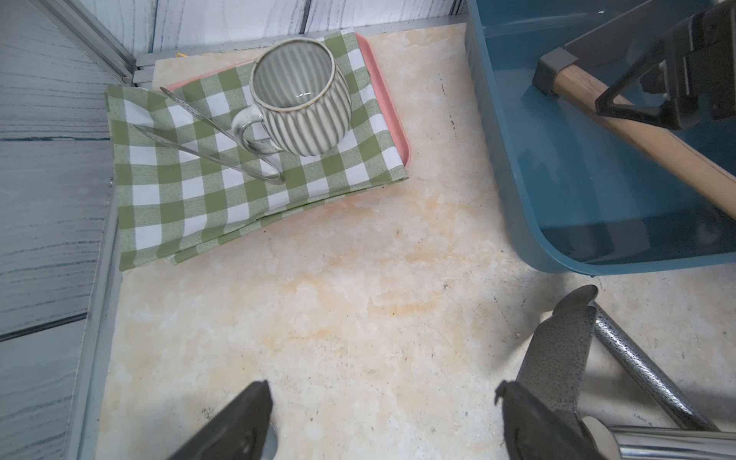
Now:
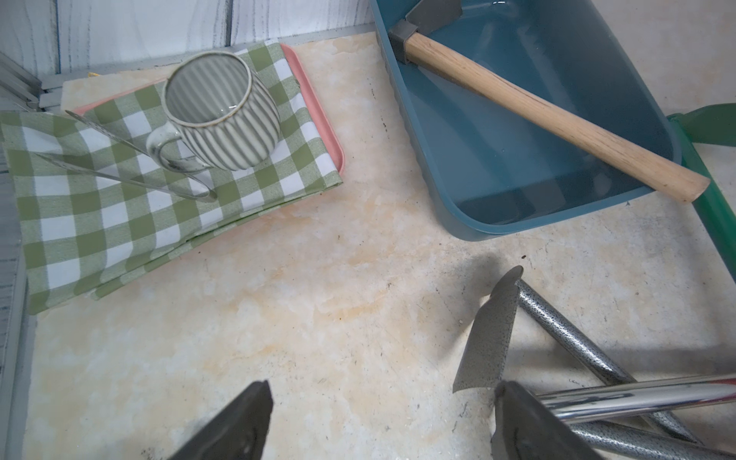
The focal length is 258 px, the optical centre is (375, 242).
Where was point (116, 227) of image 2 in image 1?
[194, 200]
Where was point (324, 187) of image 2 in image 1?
[390, 181]
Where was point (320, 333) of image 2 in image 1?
[373, 325]
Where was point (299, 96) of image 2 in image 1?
[369, 87]
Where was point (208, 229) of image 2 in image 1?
[277, 210]
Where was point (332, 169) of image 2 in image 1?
[399, 164]
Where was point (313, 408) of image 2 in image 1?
[361, 397]
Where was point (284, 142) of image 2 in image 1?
[352, 131]
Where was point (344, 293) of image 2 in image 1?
[400, 289]
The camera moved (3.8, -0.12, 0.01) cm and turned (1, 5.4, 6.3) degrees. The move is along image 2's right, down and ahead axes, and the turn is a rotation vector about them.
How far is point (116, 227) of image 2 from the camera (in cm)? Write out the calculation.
Same point in image 1: (194, 200)
Lens distortion: small
With the camera's turn undone = (194, 200) rotated by (-1, -5.4, -6.3) degrees = (152, 225)
Shift in x = 152 − 116 = 36 px
Pixels from centre = 152 − 375 = -223 px
Depth = (focal length × move right − pixels from centre × move ahead) / shift = (258 × 3.8 − (-223) × 0.01) / 36 = (980.4 − (-2.23)) / 36 = 982.63 / 36 = 27.3 cm
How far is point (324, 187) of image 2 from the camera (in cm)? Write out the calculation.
Same point in image 1: (390, 181)
Lens distortion: small
With the camera's turn undone = (390, 181) rotated by (-1, -5.4, -6.3) degrees = (359, 186)
Shift in x = 359 − 324 = 35 px
Pixels from centre = 359 − 375 = -16 px
Depth = (focal length × move right − pixels from centre × move ahead) / shift = (258 × 3.8 − (-16) × 0.01) / 35 = (980.4 − (-0.16)) / 35 = 980.56 / 35 = 28.0 cm
